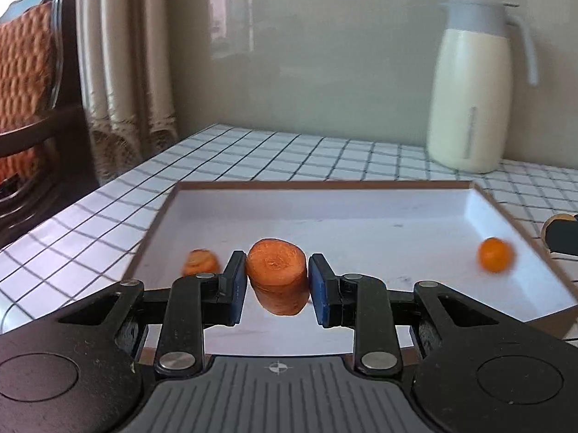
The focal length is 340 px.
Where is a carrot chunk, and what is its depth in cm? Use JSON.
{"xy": [278, 277], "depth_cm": 13.6}
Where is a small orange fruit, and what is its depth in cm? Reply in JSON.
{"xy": [494, 254], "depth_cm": 26.2}
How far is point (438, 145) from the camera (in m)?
0.502
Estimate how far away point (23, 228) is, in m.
0.588
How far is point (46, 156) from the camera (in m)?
0.683
